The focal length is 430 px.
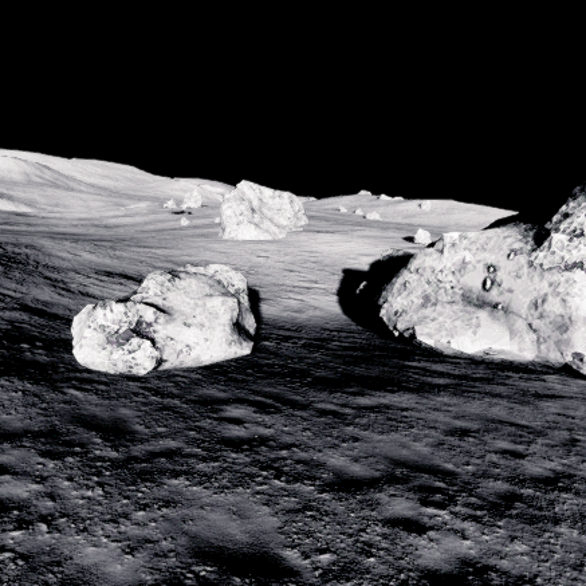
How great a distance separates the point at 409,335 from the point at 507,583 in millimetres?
13240

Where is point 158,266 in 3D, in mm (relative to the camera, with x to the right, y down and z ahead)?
(-11429, -2127, 37274)

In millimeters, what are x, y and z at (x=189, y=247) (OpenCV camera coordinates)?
(-11605, -4914, 49368)

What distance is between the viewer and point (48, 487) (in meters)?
5.48

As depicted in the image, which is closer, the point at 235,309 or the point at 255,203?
the point at 235,309

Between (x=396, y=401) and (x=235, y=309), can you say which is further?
(x=235, y=309)

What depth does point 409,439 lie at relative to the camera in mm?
8759

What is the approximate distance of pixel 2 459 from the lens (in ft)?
19.7

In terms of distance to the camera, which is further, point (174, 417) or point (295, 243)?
point (295, 243)

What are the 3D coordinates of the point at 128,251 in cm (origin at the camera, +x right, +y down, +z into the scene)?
(-1592, -382, 4240)

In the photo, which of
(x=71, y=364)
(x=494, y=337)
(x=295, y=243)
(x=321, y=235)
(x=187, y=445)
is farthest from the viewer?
(x=321, y=235)

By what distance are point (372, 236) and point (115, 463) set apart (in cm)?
5486

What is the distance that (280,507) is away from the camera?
574cm

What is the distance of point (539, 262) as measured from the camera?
48.5ft

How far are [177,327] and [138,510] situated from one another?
21.4 feet

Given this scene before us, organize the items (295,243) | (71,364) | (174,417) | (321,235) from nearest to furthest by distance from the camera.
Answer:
1. (174,417)
2. (71,364)
3. (295,243)
4. (321,235)

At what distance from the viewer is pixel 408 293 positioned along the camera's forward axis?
19.4 m

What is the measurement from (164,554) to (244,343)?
881cm

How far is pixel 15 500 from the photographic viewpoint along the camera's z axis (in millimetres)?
5130

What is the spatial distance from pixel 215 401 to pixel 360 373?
5.79 meters

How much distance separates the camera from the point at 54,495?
5333 millimetres

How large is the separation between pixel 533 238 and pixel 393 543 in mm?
13800

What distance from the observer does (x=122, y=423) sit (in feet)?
25.6
